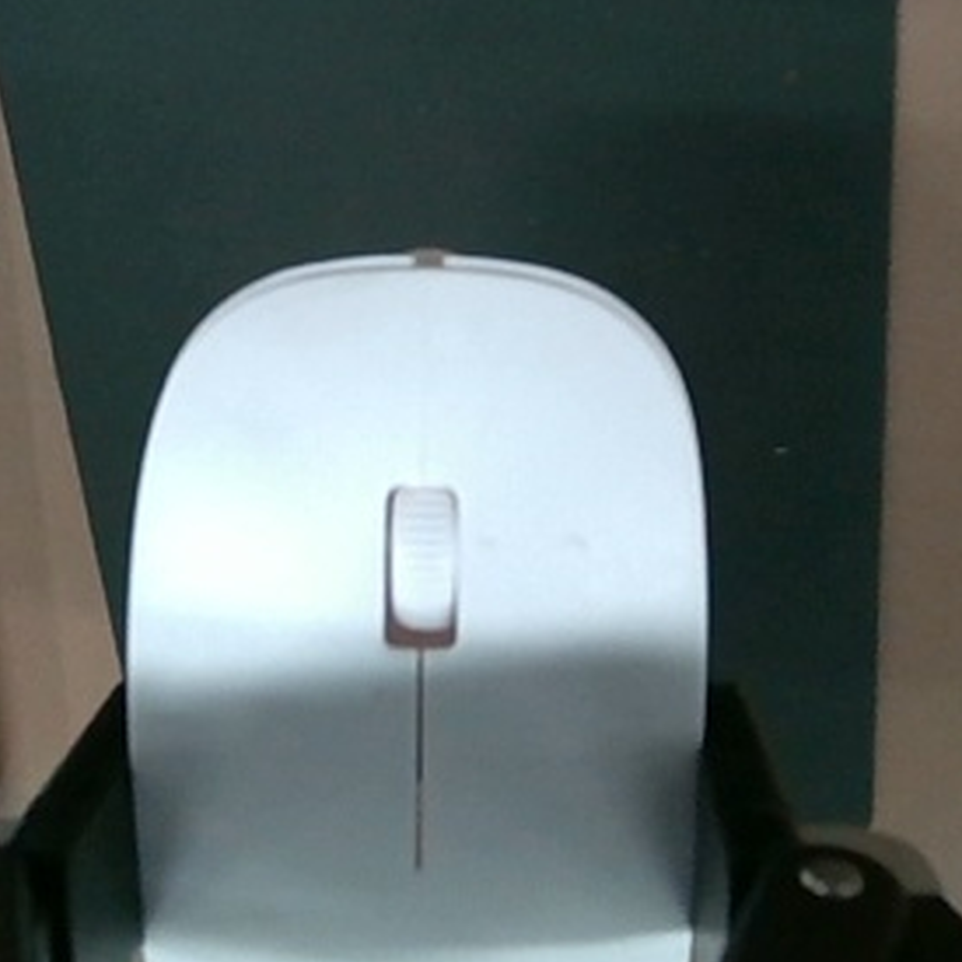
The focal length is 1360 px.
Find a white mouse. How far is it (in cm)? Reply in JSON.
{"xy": [418, 589], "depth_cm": 12.7}
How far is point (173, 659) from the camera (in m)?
0.128
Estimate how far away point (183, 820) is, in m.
0.131
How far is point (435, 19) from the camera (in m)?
0.239
